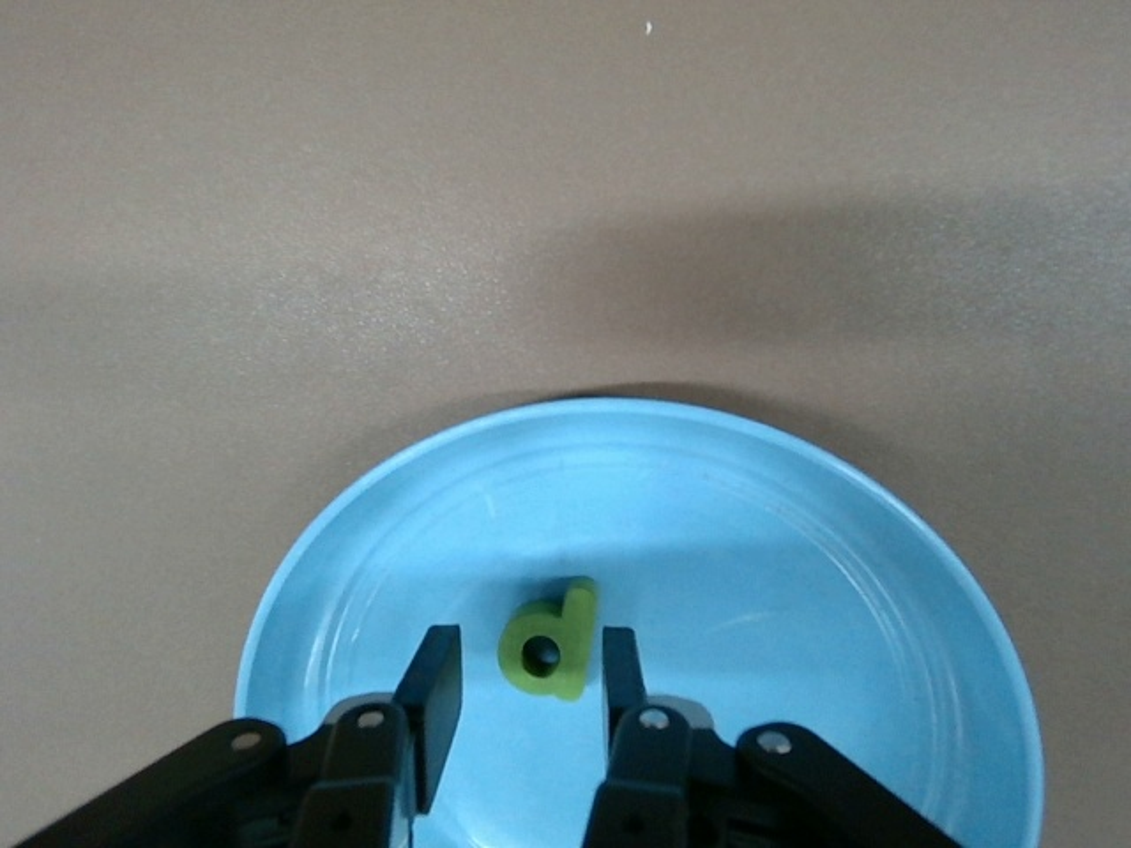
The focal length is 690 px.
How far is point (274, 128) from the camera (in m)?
0.17
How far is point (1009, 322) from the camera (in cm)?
16.2
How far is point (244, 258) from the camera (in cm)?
18.0
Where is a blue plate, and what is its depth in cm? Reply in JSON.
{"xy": [783, 592], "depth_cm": 17.4}
